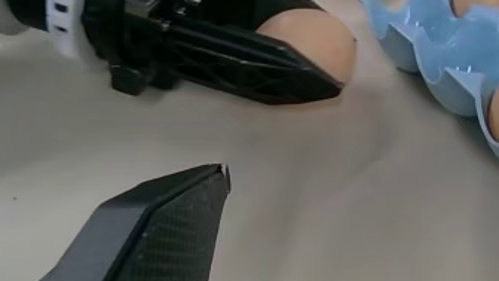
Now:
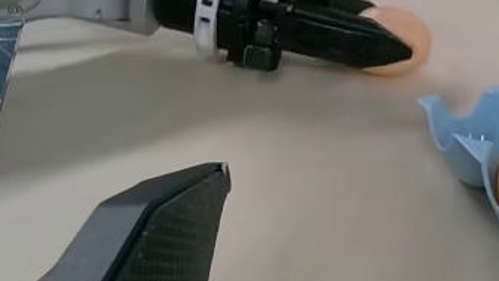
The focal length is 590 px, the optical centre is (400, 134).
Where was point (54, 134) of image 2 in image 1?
[20, 46]
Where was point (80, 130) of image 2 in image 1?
[45, 41]
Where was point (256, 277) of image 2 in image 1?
[225, 149]
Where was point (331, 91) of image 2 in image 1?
out of view
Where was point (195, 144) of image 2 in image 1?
hidden
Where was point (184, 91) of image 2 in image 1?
hidden
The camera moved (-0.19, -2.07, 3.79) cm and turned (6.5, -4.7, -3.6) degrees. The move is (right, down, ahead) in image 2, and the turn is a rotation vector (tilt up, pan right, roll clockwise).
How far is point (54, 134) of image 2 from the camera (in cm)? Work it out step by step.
In image 1: (20, 46)
Lens distortion: small
Corrected for the turn = (20, 46) rotated by (-6.5, 4.7, 3.6) degrees = (93, 95)
Disparity in x = 93 - 54 = 39 px
Pixels from centre = 93 - 400 = -307 px
Depth = (focal length * move right - pixels from centre * move ahead) / disparity = (590 * (-0.19) - (-307) * 3.79) / 39 = (-112.1 - (-1163.53)) / 39 = 1051.43 / 39 = 27.0 cm
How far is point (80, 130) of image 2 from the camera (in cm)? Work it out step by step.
In image 1: (45, 41)
Lens distortion: small
Corrected for the turn = (45, 41) rotated by (-6.5, 4.7, 3.6) degrees = (116, 92)
Disparity in y = 92 - 130 = -38 px
Pixels from centre = 92 - 134 = -42 px
Depth = (focal length * move down - pixels from centre * move ahead) / disparity = (590 * (-2.07) - (-42) * 3.79) / (-38) = (-1221.3 - (-159.18)) / (-38) = -1062.12 / (-38) = 28.0 cm
